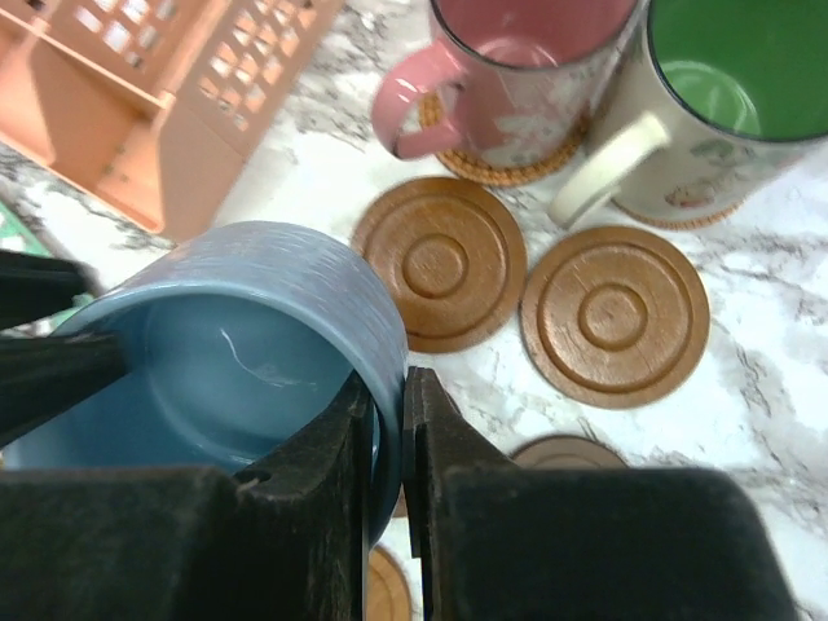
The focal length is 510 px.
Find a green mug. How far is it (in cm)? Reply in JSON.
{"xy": [714, 104], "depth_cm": 29.5}
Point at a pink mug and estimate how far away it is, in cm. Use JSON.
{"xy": [512, 67], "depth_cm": 19.9}
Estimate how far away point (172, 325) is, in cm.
16.9
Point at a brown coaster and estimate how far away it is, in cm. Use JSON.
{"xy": [437, 238], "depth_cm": 31.4}
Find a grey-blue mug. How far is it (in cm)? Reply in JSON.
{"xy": [246, 329], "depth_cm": 17.6}
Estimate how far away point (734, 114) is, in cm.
29.2
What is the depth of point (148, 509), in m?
0.033
